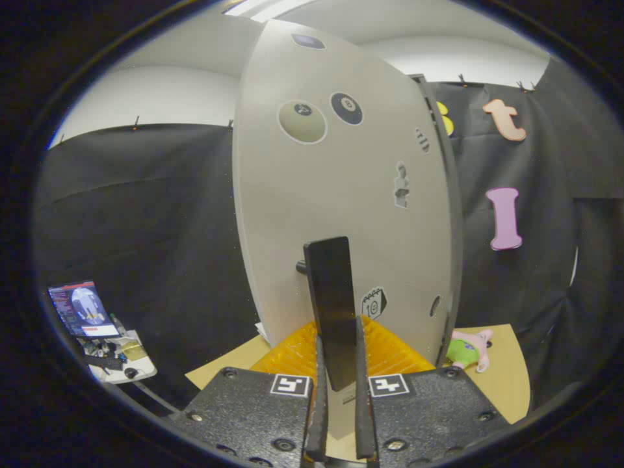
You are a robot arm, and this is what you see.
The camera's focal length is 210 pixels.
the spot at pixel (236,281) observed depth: 118.1 centimetres
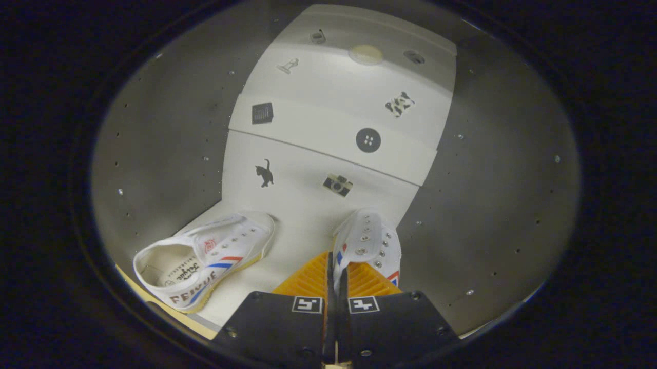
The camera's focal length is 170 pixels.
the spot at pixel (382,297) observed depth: 6.9 centimetres
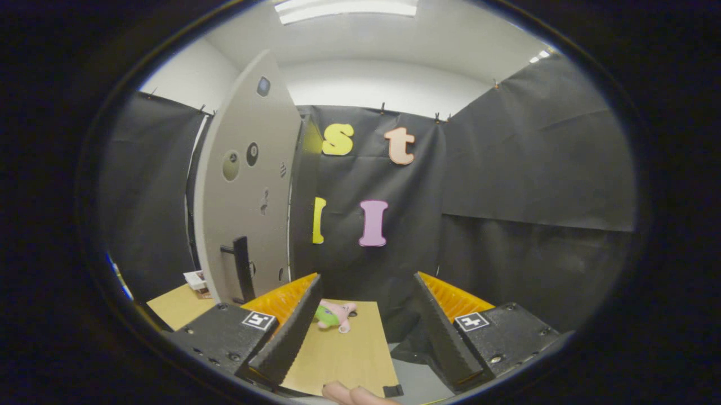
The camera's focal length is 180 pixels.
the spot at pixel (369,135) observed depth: 96.8 centimetres
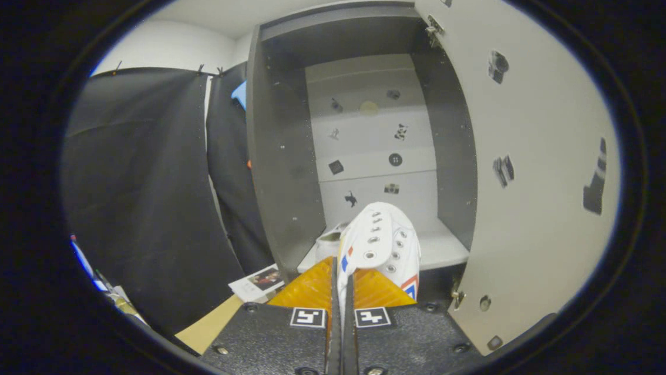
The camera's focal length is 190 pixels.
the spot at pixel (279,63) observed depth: 32.8 centimetres
